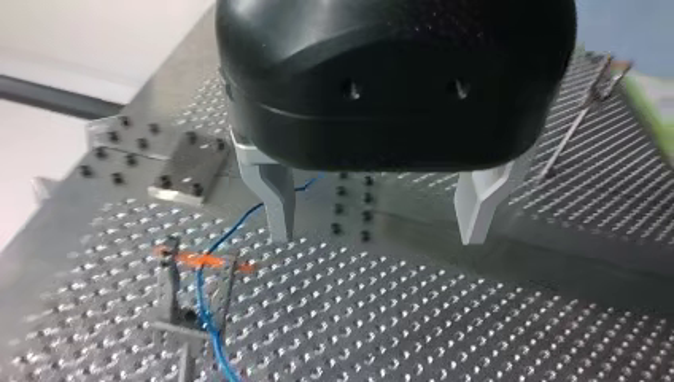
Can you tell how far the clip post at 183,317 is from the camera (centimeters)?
22.5 centimeters
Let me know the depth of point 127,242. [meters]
0.404 meters
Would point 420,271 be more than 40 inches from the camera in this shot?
no
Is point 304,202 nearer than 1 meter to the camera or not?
yes
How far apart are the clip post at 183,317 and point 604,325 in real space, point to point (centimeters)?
41.5 centimeters
